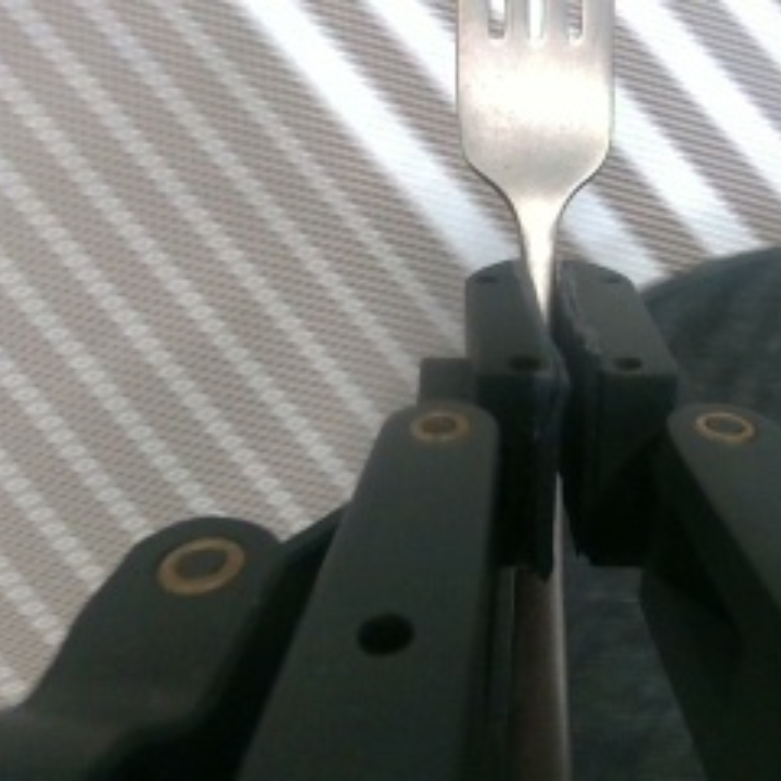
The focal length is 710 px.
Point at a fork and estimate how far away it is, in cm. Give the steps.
Pixel: (535, 73)
Edge pixels: (465, 154), (605, 158)
Apparent size = sqrt((605 - 465)^2 + (158 - 154)^2) = 140 px
Actual size: about 2.5 cm
Distance = focal length * actual size / apparent size = 710 * 2.5 / 140 = 12.7 cm
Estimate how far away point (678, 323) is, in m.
0.137
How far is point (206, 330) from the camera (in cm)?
15.3
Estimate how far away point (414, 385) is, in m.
0.155
